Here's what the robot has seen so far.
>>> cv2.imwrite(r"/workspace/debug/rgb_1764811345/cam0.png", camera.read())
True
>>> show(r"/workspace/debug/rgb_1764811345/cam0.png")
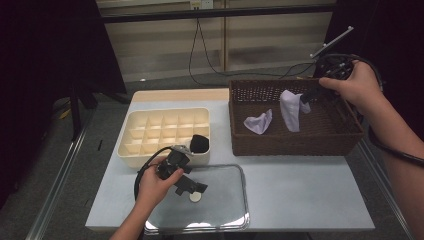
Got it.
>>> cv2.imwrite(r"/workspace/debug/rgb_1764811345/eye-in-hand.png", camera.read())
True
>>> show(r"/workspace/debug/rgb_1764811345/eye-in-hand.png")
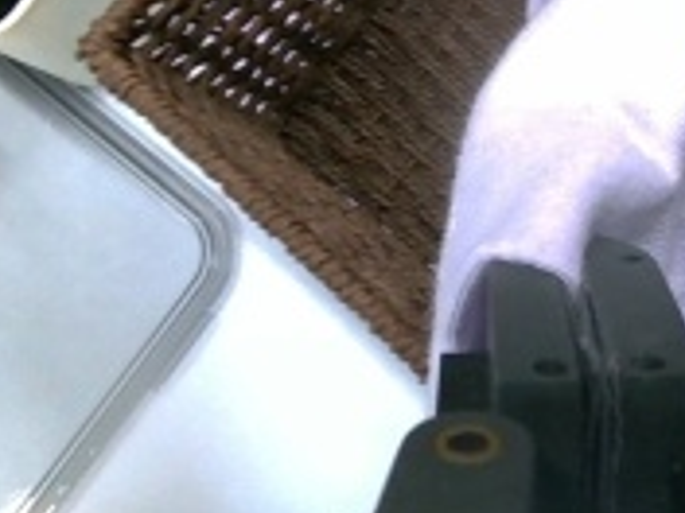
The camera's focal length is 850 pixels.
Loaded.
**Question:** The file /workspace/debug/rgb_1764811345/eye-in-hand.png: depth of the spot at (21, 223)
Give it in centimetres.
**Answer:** 41.8 cm

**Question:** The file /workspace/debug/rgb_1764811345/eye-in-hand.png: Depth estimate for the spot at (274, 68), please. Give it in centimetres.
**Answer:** 34.0 cm

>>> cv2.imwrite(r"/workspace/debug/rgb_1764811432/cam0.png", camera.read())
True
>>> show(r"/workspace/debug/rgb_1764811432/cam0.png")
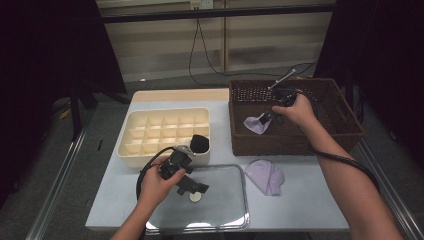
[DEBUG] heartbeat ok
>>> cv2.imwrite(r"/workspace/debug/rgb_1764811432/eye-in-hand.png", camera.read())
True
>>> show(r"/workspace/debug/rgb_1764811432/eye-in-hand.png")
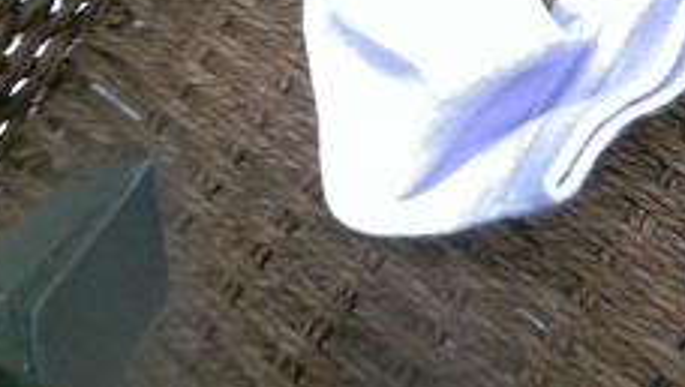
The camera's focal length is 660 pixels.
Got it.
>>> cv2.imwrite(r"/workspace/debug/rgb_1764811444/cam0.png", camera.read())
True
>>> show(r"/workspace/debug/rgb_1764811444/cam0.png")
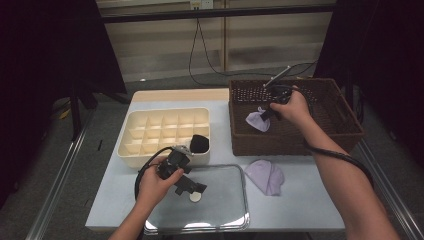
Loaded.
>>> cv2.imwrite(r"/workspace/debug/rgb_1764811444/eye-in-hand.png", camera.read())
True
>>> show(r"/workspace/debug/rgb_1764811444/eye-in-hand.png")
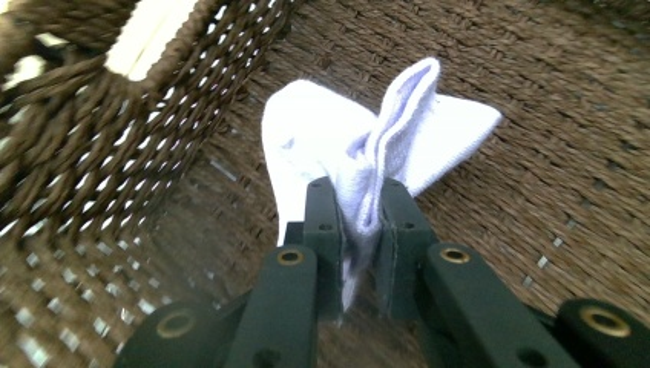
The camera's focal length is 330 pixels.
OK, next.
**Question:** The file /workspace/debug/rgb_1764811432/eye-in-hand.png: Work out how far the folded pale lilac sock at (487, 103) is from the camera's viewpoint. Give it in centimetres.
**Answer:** 13.7 cm

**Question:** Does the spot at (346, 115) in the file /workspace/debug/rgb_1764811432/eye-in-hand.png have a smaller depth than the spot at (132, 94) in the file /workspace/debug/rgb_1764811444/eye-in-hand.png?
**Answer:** nope

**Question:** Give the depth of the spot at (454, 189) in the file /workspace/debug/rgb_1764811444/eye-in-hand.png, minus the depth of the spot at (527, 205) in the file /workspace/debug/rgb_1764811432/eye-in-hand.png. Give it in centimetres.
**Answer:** 5.7 cm

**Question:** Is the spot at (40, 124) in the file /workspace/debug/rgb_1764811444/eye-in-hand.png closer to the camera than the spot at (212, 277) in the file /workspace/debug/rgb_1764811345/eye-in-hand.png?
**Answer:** yep

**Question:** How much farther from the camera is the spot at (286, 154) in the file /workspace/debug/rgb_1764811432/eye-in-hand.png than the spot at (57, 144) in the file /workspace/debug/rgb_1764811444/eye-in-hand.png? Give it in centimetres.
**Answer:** 6.3 cm

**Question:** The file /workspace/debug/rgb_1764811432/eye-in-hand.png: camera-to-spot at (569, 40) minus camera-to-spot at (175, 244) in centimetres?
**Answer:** -6.6 cm

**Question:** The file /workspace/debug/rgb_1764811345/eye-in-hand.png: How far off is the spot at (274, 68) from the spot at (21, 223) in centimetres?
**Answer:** 15.3 cm

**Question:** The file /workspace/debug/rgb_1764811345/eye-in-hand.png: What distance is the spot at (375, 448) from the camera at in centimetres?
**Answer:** 34.3 cm

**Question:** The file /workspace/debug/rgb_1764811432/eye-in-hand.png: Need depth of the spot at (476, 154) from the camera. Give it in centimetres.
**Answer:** 15.2 cm

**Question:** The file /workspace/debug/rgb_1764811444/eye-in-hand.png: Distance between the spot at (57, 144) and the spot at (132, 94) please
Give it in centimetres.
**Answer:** 3.3 cm

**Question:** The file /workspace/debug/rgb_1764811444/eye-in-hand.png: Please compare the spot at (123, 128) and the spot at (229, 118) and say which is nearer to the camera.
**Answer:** the spot at (123, 128)

